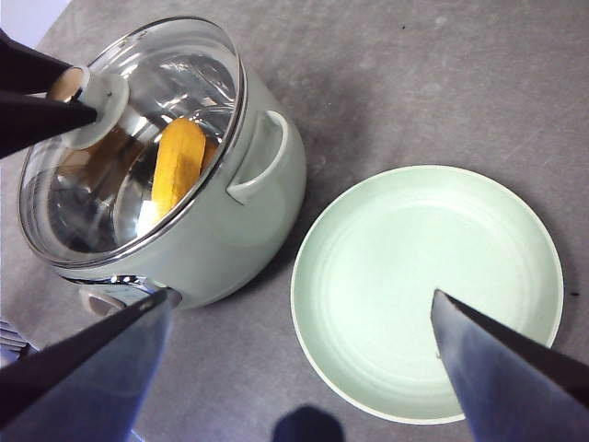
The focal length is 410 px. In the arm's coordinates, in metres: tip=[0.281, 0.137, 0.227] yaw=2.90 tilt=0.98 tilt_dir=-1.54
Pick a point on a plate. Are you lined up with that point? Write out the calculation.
Plate: pixel (368, 286)
Going straight down, the gripper lands at: (402, 400)
Error right in the picture ≈ -0.018 m
Error up in the picture ≈ 0.090 m
Picture right, in the arm's axes = (cos(yaw), sin(yaw)) = (cos(2.90), sin(2.90)) = (-0.971, 0.239)
Picture up, in the arm's axes = (-sin(yaw), cos(yaw)) = (-0.239, -0.971)
Move = error right · picture right + error up · picture up = -0.018 · (-0.971, 0.239) + 0.090 · (-0.239, -0.971) = (-0.004, -0.092) m
Goal = tip + move = (0.281, 0.137) + (-0.004, -0.092) = (0.277, 0.045) m
Length of the move = √((-0.004)² + (-0.092)²) = 0.092 m
Lined up (within 0.02 m)? 0.092 ≥ 0.02, so no
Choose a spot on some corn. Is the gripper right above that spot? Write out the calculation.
Corn: pixel (179, 161)
Going straight down, the gripper lands at: (402, 400)
Error right in the picture ≈ -0.173 m
Error up in the picture ≈ 0.207 m
Picture right, in the arm's axes = (cos(yaw), sin(yaw)) = (cos(2.90), sin(2.90)) = (-0.971, 0.239)
Picture up, in the arm's axes = (-sin(yaw), cos(yaw)) = (-0.239, -0.971)
Move = error right · picture right + error up · picture up = -0.173 · (-0.971, 0.239) + 0.207 · (-0.239, -0.971) = (0.119, -0.242) m
Goal = tip + move = (0.281, 0.137) + (0.119, -0.242) = (0.400, -0.105) m
Length of the move = √(0.119² + (-0.242)²) = 0.270 m
Lined up (within 0.02 m)? 0.270 ≥ 0.02, so no
